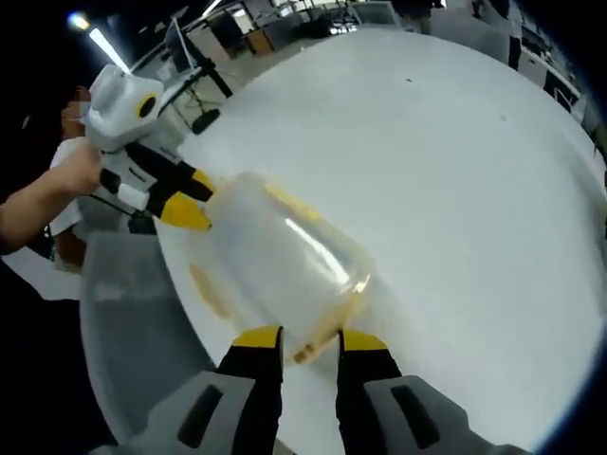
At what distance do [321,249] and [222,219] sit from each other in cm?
16.5

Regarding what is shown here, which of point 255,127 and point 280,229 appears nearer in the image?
point 280,229

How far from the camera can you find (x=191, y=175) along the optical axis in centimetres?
19.5

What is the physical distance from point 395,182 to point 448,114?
19.4cm

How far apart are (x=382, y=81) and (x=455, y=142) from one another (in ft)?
0.723

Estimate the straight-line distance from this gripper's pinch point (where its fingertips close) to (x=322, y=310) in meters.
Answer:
0.071

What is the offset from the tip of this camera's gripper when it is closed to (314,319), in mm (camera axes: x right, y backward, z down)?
(-3, -64, 34)

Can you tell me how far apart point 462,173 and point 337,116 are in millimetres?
222

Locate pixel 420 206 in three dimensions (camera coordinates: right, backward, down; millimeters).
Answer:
(129, -200, -30)

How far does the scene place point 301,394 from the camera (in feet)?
0.545

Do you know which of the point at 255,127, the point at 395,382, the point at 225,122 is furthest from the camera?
the point at 225,122

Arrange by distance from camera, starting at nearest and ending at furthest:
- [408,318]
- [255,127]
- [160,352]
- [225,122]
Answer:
[408,318] → [160,352] → [255,127] → [225,122]

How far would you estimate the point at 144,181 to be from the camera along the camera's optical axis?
0.445 feet

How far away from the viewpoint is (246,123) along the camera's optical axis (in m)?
0.390

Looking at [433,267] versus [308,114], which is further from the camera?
[308,114]

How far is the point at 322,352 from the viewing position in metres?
0.180

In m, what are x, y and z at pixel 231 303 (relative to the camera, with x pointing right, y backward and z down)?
(-0.092, -0.224, 0.087)

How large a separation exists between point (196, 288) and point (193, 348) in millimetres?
97

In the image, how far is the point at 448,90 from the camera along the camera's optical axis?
25.2cm

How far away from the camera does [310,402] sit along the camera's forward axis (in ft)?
0.523

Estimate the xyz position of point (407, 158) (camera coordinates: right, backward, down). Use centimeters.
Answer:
(13.2, -22.8, -9.8)

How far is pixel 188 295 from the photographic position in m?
0.262

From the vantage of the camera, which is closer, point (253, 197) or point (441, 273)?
point (441, 273)

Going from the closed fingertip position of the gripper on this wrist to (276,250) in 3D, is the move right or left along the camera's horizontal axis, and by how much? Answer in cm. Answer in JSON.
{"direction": "left", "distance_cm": 4.7}

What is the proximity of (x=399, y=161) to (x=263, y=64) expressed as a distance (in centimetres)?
326.9

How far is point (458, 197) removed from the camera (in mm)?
186

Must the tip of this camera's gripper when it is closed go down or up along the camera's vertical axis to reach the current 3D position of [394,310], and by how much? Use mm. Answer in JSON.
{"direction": "down", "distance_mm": 20}
